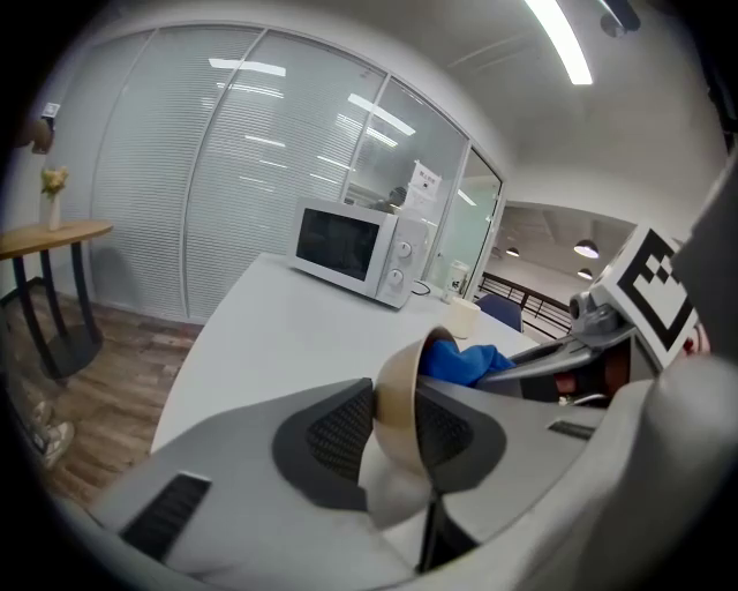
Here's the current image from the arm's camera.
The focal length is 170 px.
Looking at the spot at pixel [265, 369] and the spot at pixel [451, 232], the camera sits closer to the spot at pixel [265, 369].
